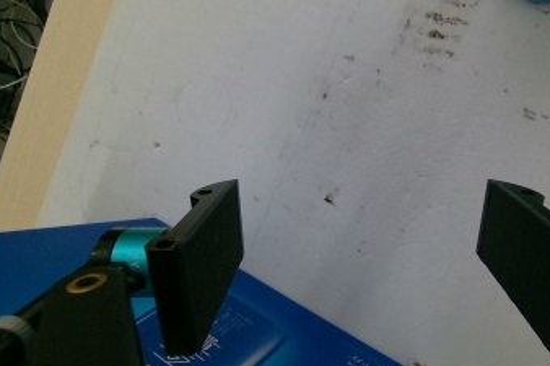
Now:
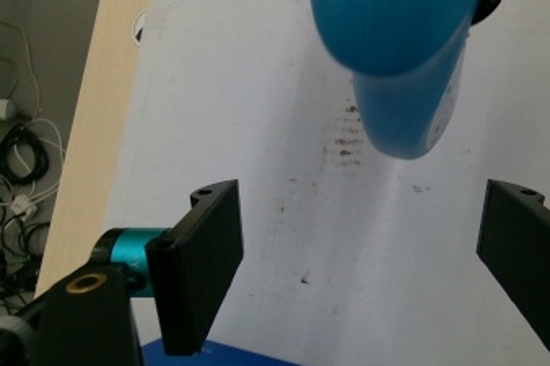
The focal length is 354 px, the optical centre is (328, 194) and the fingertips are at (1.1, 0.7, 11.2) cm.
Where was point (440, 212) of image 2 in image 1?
out of view
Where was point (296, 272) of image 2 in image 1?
[322, 185]
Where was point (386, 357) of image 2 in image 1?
[411, 326]
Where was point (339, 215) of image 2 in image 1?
[401, 123]
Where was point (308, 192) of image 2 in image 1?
[367, 81]
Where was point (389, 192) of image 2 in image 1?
[484, 109]
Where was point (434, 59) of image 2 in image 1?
out of view
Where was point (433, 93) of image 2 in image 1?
out of view
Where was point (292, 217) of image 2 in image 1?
[335, 110]
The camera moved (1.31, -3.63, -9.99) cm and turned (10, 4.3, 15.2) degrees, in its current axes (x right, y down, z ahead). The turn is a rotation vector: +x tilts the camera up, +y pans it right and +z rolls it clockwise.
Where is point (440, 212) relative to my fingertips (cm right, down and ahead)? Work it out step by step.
Match in image 1: out of view, so can't triangulate
Estimated depth ≈ 33.7 cm
Right of the camera = (x - centre x) * depth / focal length = (440 - 328) * 33.7 / 354 = 10.7 cm
Down from the camera = (y - centre y) * depth / focal length = (212 - 194) * 33.7 / 354 = 1.7 cm
Offset = (right, down, depth) - fingertips = (10.7, 1.7, 33.7) - (1.1, 0.7, 11.2) = (9.6, 1.0, 22.5) cm
Is that point where the fingertips would close? no
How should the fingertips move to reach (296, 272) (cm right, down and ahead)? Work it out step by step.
Match in image 1: (322, 185)
Lens distortion: small
Without the rotation = (322, 185) rotated by (-10, -4.3, -15.2) degrees = (301, 252)
Parallax in y = 252 - 272 = -20 px
Pixels from centre = 252 - 194 = 58 px
Depth = (focal length * move down - pixels from centre * move ahead) / parallax = (354 * (-3.63) - 58 * (-9.99)) / (-20) = (-1285.02 - (-579.42)) / (-20) = -705.6 / (-20) = 35.3 cm
Right of the camera = (x - centre x) * depth / focal length = (296 - 328) * 35.3 / 354 = -3.2 cm
Down from the camera = (y - centre y) * depth / focal length = (272 - 194) * 35.3 / 354 = 7.8 cm
Offset = (right, down, depth) - fingertips = (-3.2, 7.8, 35.3) - (1.1, 0.7, 11.2) = (-4.3, 7.1, 24.1) cm
Is that point where the fingertips would close? no
